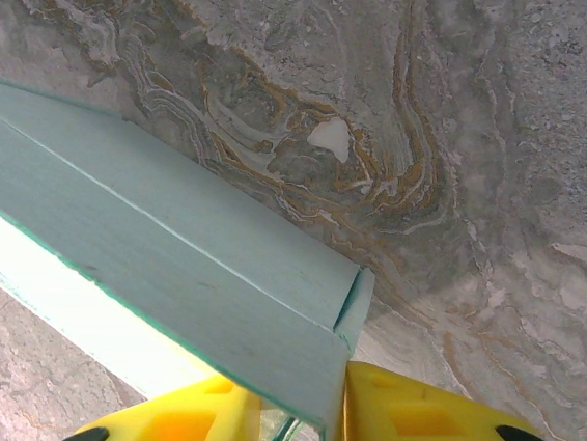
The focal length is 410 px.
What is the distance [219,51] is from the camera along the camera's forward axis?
0.21 metres

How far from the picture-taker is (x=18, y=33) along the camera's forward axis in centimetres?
22.9

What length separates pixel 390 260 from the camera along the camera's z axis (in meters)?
0.19

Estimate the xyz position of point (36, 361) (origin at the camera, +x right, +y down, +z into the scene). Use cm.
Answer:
(-14.4, 7.9, 22.5)

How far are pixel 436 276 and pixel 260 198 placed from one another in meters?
0.09

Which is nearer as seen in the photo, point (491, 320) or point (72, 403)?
point (491, 320)

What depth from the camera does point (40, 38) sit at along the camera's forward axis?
0.742 feet

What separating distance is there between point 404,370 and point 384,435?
137mm

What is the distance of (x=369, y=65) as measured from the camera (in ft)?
0.63

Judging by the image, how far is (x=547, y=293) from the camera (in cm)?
17.5

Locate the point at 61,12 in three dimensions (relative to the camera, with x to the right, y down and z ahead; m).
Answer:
(-0.127, -0.113, 0.224)

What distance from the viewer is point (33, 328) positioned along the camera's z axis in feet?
0.74

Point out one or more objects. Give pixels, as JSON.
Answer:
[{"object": "paper box", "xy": [172, 251]}]

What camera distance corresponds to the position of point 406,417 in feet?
0.23

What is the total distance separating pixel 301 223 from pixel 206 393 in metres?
0.13

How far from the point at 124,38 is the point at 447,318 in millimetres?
215

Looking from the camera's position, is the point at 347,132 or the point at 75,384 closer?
the point at 347,132
